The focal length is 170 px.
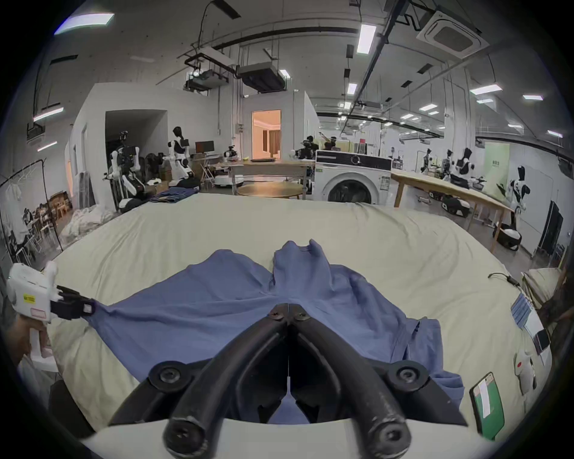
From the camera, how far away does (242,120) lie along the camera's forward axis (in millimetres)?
5454

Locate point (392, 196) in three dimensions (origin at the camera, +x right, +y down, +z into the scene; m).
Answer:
(0.857, -0.271, 1.206)

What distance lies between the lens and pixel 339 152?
3.700ft

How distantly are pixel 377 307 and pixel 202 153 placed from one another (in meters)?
5.617

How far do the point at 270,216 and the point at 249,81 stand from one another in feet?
18.241

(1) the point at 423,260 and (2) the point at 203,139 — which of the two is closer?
(1) the point at 423,260

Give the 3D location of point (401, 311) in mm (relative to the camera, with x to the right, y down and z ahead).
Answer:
(205, 148, 241)

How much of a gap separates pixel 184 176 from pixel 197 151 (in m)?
1.759

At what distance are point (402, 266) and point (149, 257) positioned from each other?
2.359 feet

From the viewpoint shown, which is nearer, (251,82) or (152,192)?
(152,192)

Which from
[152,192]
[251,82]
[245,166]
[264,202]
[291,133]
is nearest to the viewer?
[264,202]

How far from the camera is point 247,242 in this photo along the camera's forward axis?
1.655 feet

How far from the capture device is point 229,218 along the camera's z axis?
2.223ft

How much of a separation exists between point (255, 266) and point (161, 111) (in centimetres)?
548.0

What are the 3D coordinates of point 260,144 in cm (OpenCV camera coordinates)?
(-104.8, -331.6, 608.3)

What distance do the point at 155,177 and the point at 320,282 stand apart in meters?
4.837

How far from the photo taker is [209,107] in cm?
458.7

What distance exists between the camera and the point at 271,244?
495 millimetres

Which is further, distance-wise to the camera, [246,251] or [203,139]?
[203,139]

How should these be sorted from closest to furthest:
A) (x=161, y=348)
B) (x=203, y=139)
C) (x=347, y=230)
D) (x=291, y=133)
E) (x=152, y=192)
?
(x=161, y=348) → (x=347, y=230) → (x=152, y=192) → (x=203, y=139) → (x=291, y=133)

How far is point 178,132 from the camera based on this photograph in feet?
9.159

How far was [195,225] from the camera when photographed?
606mm

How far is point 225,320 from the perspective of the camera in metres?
0.246
